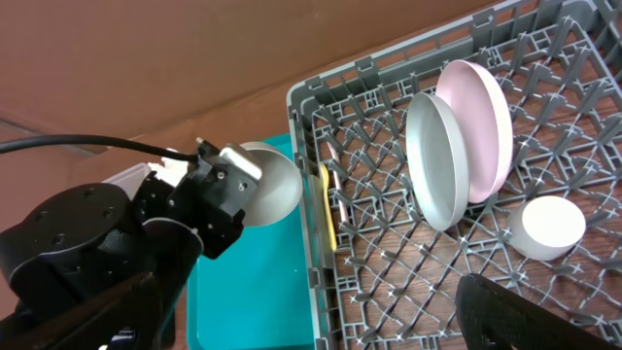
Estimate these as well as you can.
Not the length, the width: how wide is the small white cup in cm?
8.7 cm
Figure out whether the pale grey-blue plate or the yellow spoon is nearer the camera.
The pale grey-blue plate
